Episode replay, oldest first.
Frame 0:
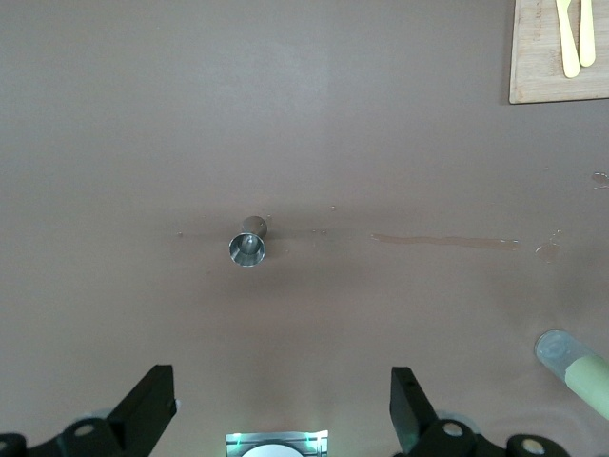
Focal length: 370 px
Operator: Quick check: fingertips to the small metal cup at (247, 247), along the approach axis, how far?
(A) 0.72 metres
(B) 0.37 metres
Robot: (B)
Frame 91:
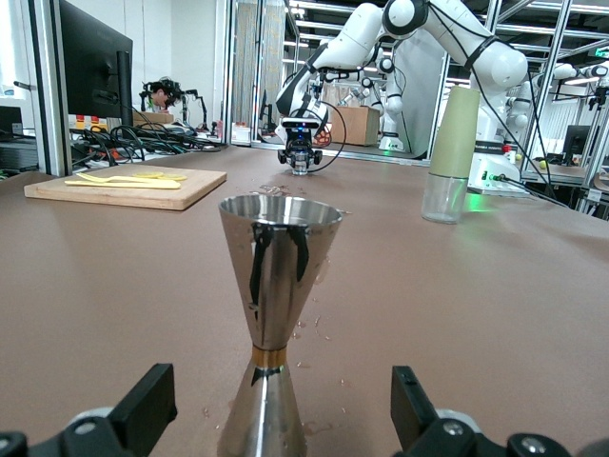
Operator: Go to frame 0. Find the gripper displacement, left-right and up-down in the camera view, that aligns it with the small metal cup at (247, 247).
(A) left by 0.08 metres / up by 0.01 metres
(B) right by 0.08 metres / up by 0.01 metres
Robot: (A)
